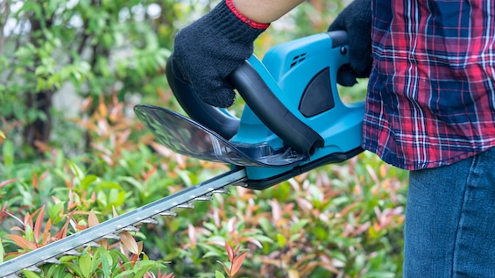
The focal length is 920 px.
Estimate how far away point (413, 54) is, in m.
1.179
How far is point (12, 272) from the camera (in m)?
1.121
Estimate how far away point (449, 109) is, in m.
1.163
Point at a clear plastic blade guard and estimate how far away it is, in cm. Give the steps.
Position in the image: (209, 140)
Opposite edges: (136, 114), (307, 158)
Size in the image = √((307 - 136)² + (158 - 114)²) = 177 px
Physical size ≈ 23.9 cm
Depth = focal length · physical size / size in the image = 920 · 23.9 / 177 = 124.2 cm
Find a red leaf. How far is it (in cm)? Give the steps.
Position in the image: (38, 225)
Opposite edges: (36, 241), (43, 206)
Size in the image = √((43 - 36)² + (241 - 206)²) = 36 px
Physical size ≈ 4.7 cm
Depth = focal length · physical size / size in the image = 920 · 4.7 / 36 = 120.1 cm
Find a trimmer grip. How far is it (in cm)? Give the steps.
Position in the image: (255, 103)
Opposite edges: (167, 78), (323, 141)
Size in the image = √((323 - 167)² + (141 - 78)²) = 168 px
Physical size ≈ 22.7 cm
Depth = focal length · physical size / size in the image = 920 · 22.7 / 168 = 124.3 cm
